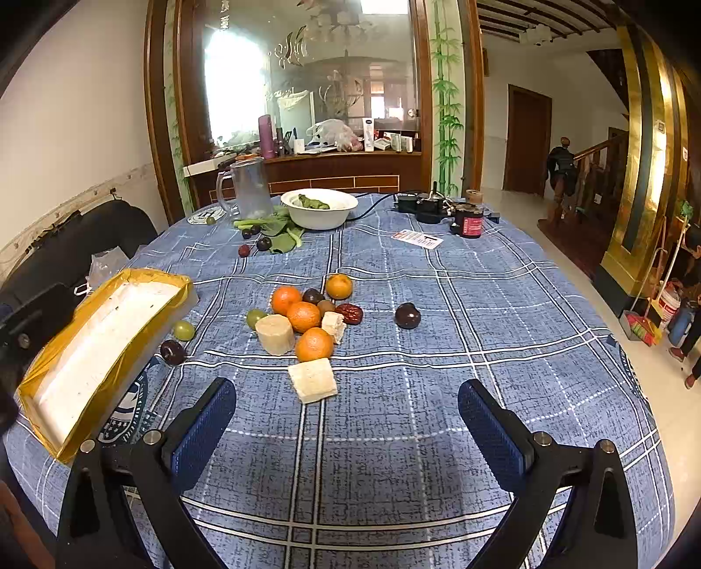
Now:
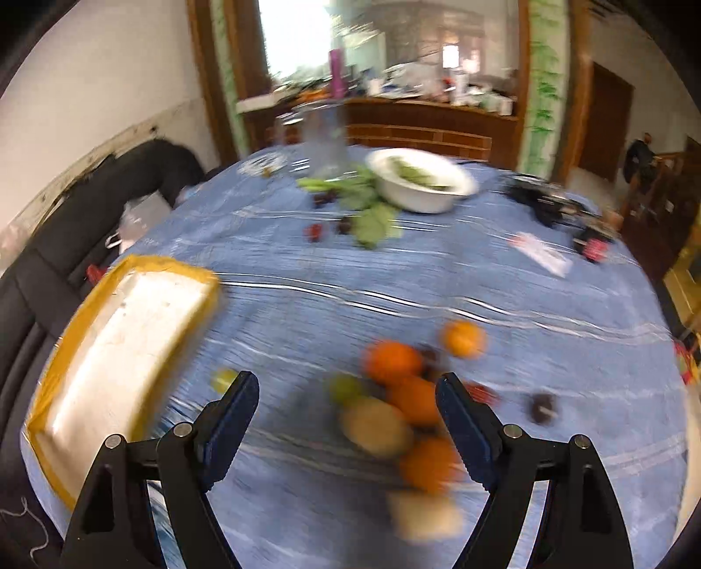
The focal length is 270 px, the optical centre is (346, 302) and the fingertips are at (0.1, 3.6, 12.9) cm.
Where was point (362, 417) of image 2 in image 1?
[262, 322]
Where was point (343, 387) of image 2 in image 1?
[256, 315]
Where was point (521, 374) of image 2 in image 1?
[388, 302]
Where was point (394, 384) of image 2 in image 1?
[287, 309]
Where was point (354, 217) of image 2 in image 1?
[273, 238]
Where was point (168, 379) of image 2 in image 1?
[147, 345]
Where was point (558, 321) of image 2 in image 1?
[424, 271]
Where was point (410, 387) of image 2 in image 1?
[297, 307]
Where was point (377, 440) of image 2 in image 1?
[273, 331]
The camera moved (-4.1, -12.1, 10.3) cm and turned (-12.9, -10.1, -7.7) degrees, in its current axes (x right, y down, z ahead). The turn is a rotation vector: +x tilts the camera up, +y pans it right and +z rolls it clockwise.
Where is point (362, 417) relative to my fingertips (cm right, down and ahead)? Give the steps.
In image 1: (262, 322)
Lens distortion: small
Corrected for the turn = (262, 322) rotated by (12.9, 10.1, 7.7) degrees = (313, 253)
Parallax in y = 253 - 417 = -164 px
Pixels from centre = 253 - 302 = -49 px
Depth = (focal length · move down - pixels from centre · move ahead) / parallax = (270 · (-12.1) - (-49) · 10.3) / (-164) = (-3267 - (-504.7)) / (-164) = -2762.3 / (-164) = 16.8 cm
Right of the camera ≈ 1.1 cm
Down from the camera ≈ 7.7 cm
From the fingertips = (right, down, depth) - fingertips = (1.1, 7.7, 16.8) - (0.1, 3.6, 12.9) = (1.0, 4.1, 3.9) cm
Between the fingers? no
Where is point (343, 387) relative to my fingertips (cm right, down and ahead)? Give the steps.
In image 1: (256, 315)
Lens distortion: small
Corrected for the turn = (256, 315) rotated by (12.9, 10.1, 7.7) degrees = (308, 246)
Parallax in y = 246 - 387 = -141 px
Pixels from centre = 246 - 302 = -56 px
Depth = (focal length · move down - pixels from centre · move ahead) / parallax = (270 · (-12.1) - (-56) · 10.3) / (-141) = (-3267 - (-576.8)) / (-141) = -2690.2 / (-141) = 19.1 cm
Right of the camera ≈ -0.2 cm
Down from the camera ≈ 6.2 cm
From the fingertips = (right, down, depth) - fingertips = (-0.2, 6.2, 19.1) - (0.1, 3.6, 12.9) = (-0.3, 2.6, 6.2) cm
Between the fingers? no
